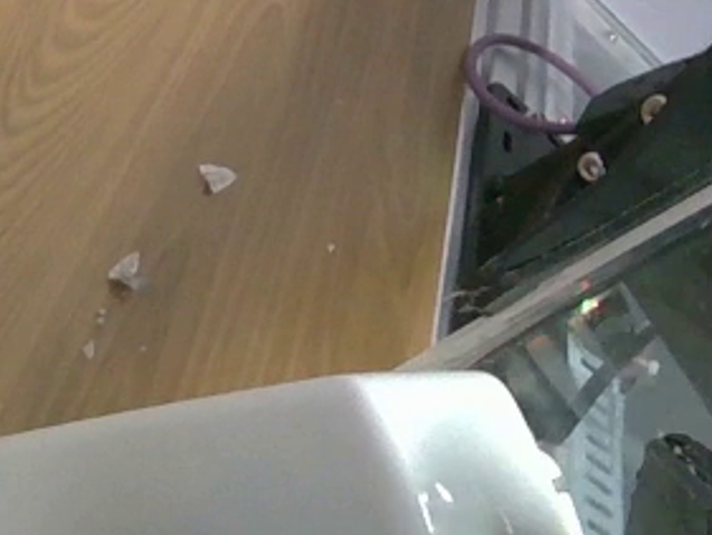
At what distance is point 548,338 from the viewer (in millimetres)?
170

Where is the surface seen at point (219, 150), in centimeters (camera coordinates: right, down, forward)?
(-5.5, -4.7, 39.1)

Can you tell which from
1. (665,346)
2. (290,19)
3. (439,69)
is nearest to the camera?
(665,346)

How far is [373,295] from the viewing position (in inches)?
16.70

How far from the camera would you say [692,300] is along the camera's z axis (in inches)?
6.33

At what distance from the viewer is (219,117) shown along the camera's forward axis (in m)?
0.400

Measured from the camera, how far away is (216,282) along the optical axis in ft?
1.191

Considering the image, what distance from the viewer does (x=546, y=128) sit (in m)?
0.566

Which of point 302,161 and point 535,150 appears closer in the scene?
point 302,161

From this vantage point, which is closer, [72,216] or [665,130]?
[665,130]

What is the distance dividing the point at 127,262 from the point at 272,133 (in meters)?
0.107

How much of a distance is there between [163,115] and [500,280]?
242mm

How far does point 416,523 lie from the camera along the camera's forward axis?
9.3 cm

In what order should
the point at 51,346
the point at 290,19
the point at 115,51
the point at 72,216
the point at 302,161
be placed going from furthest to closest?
the point at 290,19 → the point at 302,161 → the point at 115,51 → the point at 72,216 → the point at 51,346

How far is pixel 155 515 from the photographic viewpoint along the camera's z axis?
0.107m

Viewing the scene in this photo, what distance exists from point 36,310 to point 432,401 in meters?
0.228

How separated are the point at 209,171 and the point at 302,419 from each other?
0.959 feet

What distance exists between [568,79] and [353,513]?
588mm

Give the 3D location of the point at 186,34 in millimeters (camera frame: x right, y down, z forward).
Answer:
(-71, -98, 406)

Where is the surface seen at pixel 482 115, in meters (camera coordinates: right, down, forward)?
(0.069, -0.085, 0.549)

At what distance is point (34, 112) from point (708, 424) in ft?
0.820

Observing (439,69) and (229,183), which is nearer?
(229,183)

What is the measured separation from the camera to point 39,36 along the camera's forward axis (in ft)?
1.142
